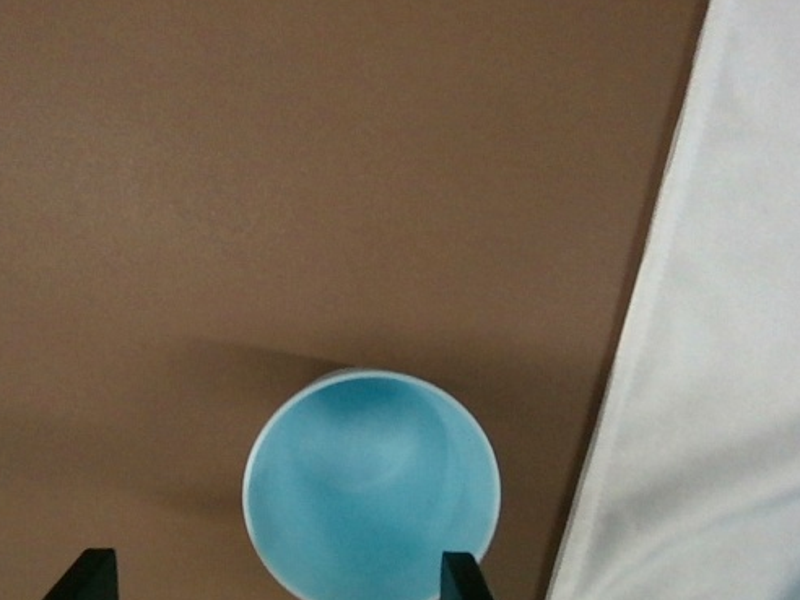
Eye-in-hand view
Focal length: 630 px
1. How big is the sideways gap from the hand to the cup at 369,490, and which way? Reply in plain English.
The left/right gap between the gripper fingers and the cup at 369,490 measures 0.032m to the right.
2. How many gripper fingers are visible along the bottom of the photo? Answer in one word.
Two
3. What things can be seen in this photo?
A round blue container, a white cloth, a brown surface and the dark tips of a gripper are in view.
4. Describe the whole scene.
A round, open container with a light blue inside and a pale rim sits on a plain brown surface, near the bottom of the view. A white cloth with a slanted edge covers the right side. The dark tips of a gripper show at the bottom edge, one of them overlapping the container.
